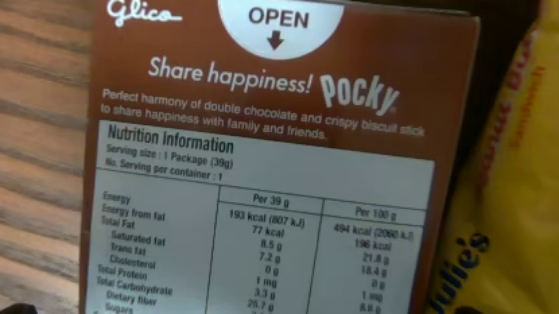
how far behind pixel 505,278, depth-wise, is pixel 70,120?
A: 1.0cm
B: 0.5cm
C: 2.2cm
C: 2.2cm
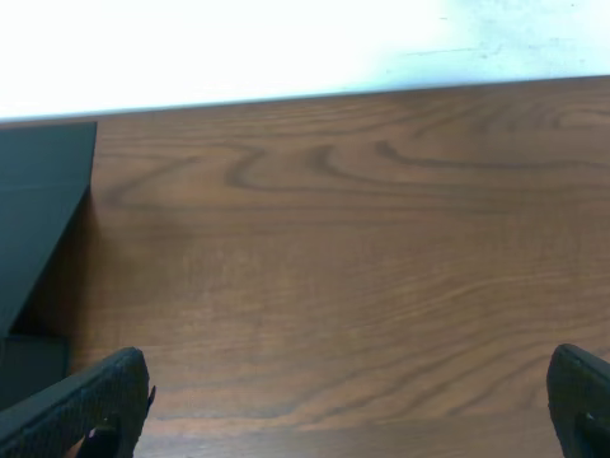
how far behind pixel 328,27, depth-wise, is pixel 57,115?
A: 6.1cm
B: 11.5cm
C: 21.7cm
B: 11.5cm
